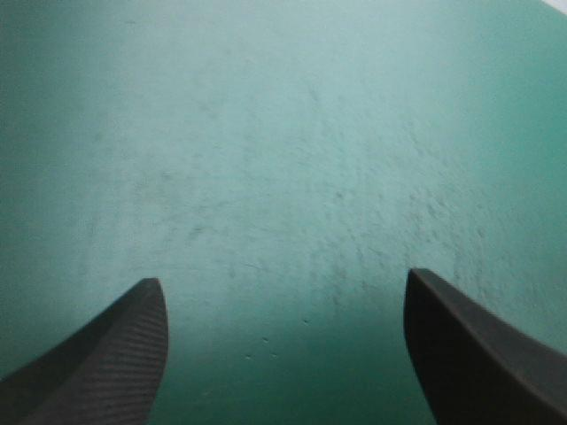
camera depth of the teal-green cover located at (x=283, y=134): 32.9 cm
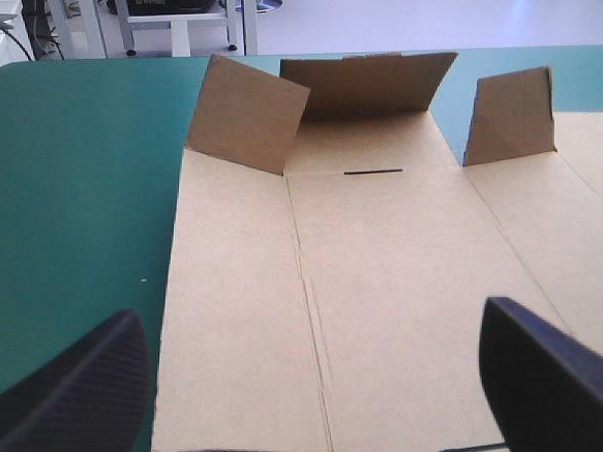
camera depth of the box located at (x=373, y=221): 45.1 cm
